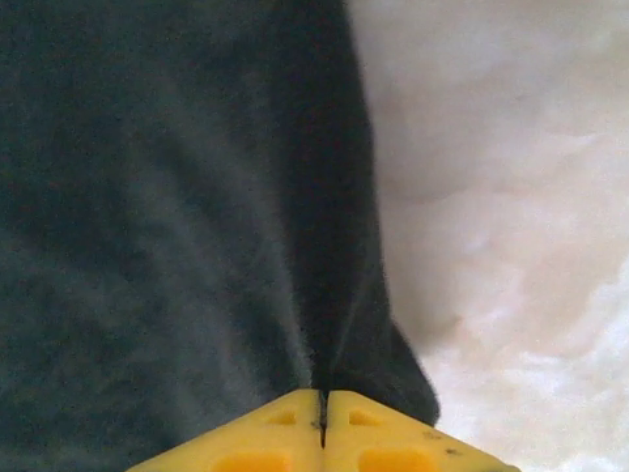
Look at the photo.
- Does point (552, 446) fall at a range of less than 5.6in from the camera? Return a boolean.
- False
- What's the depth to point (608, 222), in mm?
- Point (608, 222) sits about 172mm away.
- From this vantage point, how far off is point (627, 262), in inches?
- About 6.7in.
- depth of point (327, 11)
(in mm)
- Approximately 191mm.
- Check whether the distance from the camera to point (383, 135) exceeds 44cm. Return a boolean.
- False
